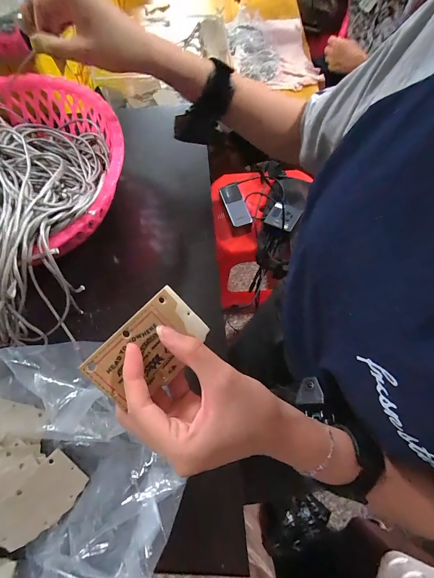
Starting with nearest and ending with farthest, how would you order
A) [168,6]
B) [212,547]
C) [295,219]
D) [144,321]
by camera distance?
[144,321], [212,547], [295,219], [168,6]

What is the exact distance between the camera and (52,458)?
11.86 inches

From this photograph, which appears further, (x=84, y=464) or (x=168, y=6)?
(x=168, y=6)

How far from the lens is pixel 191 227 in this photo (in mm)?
434

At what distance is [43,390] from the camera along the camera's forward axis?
0.889ft

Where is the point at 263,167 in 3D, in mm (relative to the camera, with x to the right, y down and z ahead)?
(130, -338, 754)

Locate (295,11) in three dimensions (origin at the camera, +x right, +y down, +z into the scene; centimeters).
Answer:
(33.7, -119.8, 117.0)

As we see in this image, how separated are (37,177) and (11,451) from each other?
32.5 centimetres

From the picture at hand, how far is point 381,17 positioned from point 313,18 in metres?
0.577

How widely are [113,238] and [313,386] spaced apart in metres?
0.335

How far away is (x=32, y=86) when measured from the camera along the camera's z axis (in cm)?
39.3

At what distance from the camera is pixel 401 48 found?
22.8 centimetres

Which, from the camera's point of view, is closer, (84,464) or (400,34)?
(400,34)

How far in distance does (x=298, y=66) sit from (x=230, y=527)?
1163 millimetres

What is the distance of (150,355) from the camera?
19.6cm

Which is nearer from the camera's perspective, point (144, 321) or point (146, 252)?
point (144, 321)

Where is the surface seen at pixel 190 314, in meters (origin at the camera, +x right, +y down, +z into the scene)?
(-0.022, 0.021, 0.219)

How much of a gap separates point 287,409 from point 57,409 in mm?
221

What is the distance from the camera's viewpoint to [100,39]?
0.280 metres

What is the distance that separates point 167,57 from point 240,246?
1.536ft

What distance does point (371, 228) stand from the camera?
0.225m

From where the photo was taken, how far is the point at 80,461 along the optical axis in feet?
1.035

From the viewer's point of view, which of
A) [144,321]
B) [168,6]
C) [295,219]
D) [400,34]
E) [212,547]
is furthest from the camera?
[168,6]
